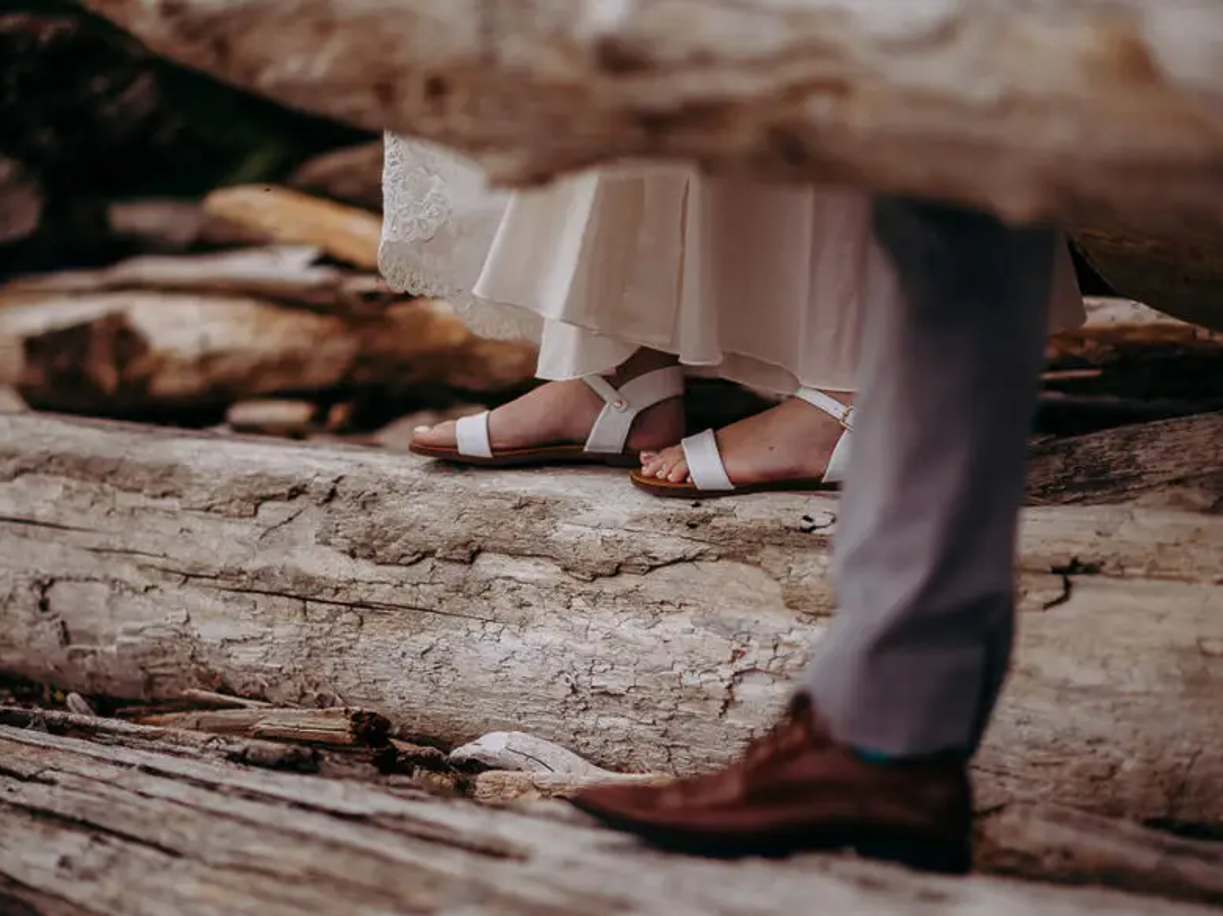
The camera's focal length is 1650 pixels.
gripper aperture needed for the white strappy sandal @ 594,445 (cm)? 8.2 cm
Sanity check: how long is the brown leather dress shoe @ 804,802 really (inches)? 11.0 in
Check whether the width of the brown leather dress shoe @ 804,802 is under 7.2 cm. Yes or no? No
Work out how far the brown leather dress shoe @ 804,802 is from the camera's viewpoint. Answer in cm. 115.4 cm
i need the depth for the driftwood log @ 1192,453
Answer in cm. 155.6 cm
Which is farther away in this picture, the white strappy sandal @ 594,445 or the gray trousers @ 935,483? The white strappy sandal
